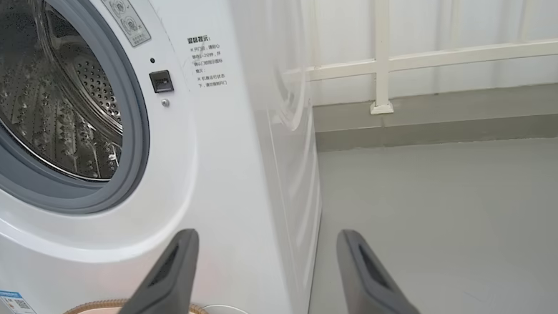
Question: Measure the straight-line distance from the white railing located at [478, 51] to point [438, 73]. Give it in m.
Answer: 0.138 m

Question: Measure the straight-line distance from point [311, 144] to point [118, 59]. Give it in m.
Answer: 0.444 m

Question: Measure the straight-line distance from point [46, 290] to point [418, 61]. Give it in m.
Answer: 1.147 m

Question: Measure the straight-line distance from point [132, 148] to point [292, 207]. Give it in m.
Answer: 0.237 m

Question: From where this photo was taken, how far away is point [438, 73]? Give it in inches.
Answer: 48.7 in

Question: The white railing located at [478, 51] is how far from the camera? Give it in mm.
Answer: 1126 mm

